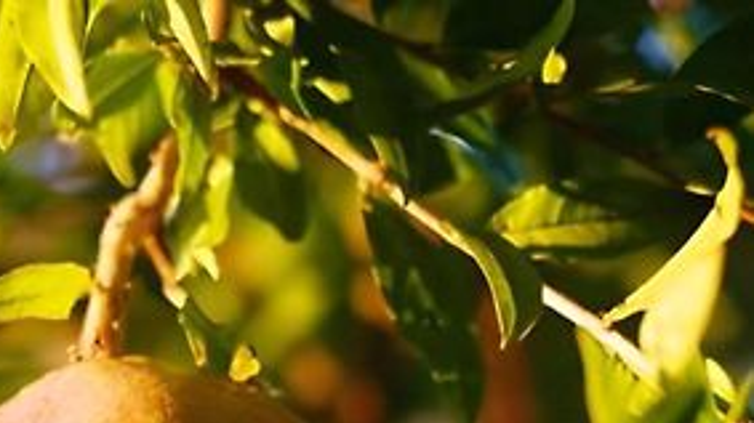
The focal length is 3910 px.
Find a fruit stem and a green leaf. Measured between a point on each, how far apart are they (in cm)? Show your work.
Fruit stem: pixel (123, 251), depth ≈ 63.1 cm
Green leaf: pixel (430, 307), depth ≈ 66.5 cm
Offset in the image plane ≈ 5.2 cm
Depth offset = 66.5 - 63.1 = 3.4 cm
Straight-line distance = sqrt(offset in the image plane^2 + depth offset^2) = sqrt(5.2^2 + 3.4^2) = 6.2 cm
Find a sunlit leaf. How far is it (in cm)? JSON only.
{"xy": [694, 262], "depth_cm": 56.8}
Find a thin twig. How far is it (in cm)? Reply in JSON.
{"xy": [438, 222], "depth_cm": 61.8}
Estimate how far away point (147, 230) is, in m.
0.641
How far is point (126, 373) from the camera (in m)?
0.594
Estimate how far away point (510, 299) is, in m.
0.598
